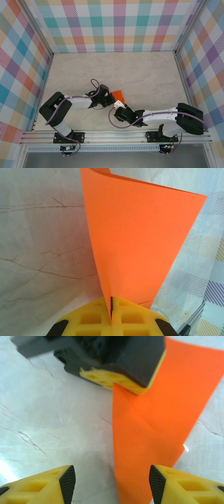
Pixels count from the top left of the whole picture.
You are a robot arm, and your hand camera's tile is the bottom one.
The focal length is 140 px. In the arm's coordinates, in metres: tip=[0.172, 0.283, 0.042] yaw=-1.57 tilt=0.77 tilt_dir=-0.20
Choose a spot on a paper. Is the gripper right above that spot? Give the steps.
Paper: pixel (157, 423)
Going straight down, the gripper lands at: (104, 469)
Offset right in the image ≈ 0.053 m
Offset up in the image ≈ 0.044 m
Image right, in the arm's axes = (cos(yaw), sin(yaw)) = (cos(-1.57), sin(-1.57)) = (0.001, -1.000)
Image up, in the arm's axes = (-sin(yaw), cos(yaw)) = (1.000, 0.001)
Move = offset right · image right + offset up · image up = 0.053 · (0.001, -1.000) + 0.044 · (1.000, 0.001) = (0.044, -0.053) m
New position = tip + move = (0.172, 0.283) + (0.044, -0.053) = (0.216, 0.230) m
Length of the move = √(0.044² + (-0.053)²) = 0.069 m
Lined up (within 0.02 m)? 0.069 ≥ 0.02, so no
